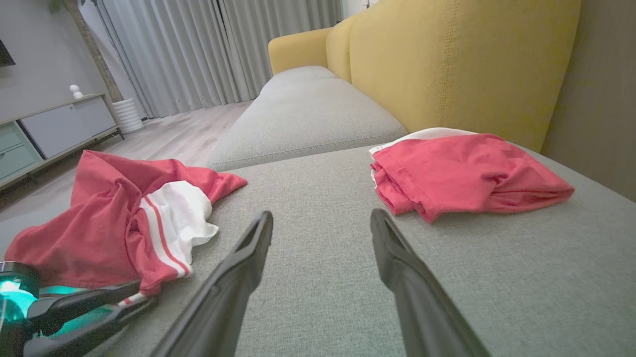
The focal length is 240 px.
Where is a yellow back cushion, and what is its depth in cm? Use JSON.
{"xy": [460, 60], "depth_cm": 48.8}
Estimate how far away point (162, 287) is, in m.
0.219
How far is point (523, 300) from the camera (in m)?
0.171
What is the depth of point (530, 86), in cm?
51.0
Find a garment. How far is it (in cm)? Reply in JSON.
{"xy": [462, 172], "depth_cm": 24.4}
